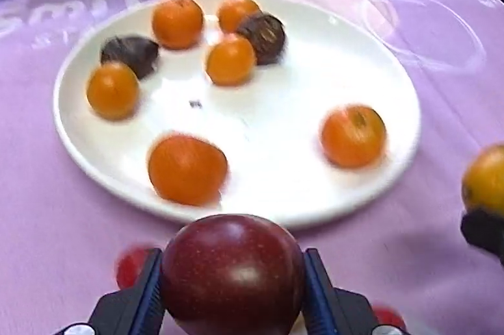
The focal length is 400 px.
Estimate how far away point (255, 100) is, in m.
0.29
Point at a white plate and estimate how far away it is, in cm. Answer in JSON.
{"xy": [341, 59], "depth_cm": 32.6}
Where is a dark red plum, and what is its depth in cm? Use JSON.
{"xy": [235, 282], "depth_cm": 9.1}
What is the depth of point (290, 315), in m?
0.10
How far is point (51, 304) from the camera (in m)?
0.19
